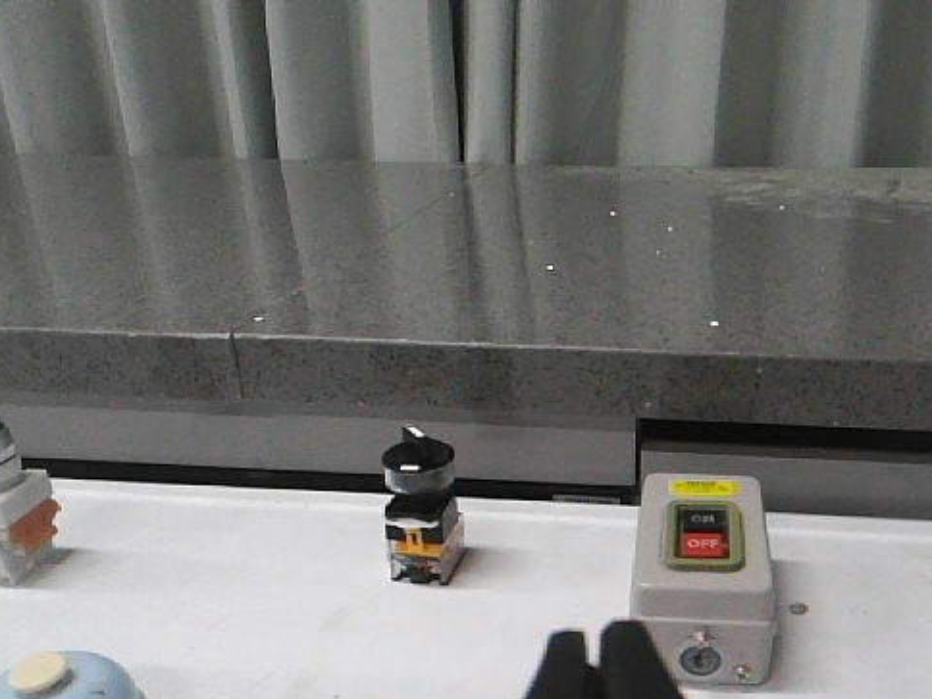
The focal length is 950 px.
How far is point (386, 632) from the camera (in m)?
0.436
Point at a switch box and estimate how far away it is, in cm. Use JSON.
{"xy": [703, 578], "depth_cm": 38.3}
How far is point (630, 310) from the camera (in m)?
0.566
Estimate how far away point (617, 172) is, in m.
1.043
